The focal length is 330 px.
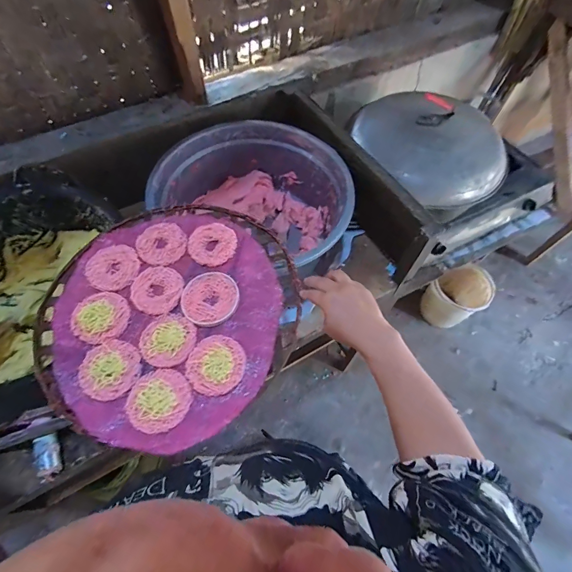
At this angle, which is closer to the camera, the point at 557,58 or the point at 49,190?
the point at 49,190

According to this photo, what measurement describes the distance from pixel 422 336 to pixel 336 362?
0.44 m

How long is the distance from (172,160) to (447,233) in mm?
920

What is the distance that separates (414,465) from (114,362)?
0.39 meters

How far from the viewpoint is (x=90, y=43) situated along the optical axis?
2.488ft

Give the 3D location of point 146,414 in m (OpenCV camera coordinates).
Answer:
(-0.179, 0.164, 0.425)

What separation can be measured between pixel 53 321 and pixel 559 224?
196.6 centimetres

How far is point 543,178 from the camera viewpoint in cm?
120.5

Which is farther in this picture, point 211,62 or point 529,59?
point 529,59

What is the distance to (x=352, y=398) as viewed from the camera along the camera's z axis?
1.32m

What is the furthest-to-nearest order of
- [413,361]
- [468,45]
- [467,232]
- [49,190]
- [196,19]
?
[468,45] > [467,232] > [196,19] > [49,190] > [413,361]

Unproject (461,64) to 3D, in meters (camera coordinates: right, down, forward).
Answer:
(0.696, -0.882, 1.317)

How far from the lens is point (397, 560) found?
201 mm

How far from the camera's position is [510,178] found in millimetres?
1205

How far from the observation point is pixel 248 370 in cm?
45.7

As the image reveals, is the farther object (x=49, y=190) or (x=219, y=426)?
(x=49, y=190)

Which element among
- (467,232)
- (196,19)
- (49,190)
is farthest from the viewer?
(467,232)

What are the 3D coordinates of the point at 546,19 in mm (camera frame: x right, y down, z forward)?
(968, -990, 1232)

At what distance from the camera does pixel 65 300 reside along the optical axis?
1.659 feet

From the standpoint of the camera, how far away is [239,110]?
85.6 cm

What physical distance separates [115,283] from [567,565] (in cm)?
163.2

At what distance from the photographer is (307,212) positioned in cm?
85.1

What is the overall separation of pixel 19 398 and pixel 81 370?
209mm
